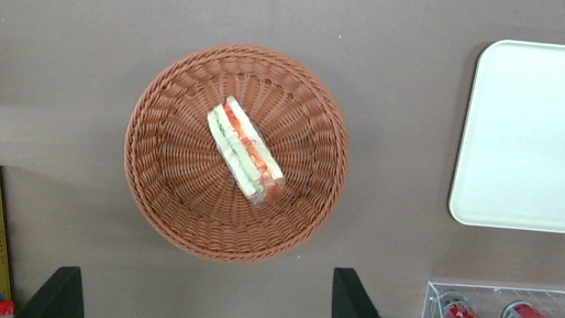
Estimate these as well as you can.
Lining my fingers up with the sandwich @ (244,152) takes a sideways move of 16 millimeters to the right.
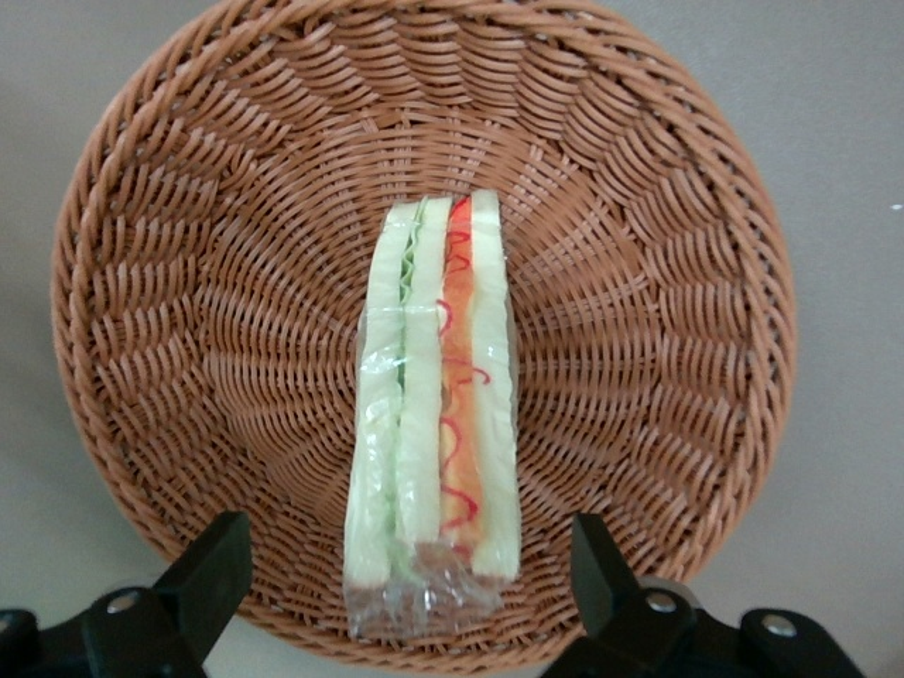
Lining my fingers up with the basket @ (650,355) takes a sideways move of 99 millimeters to the right.
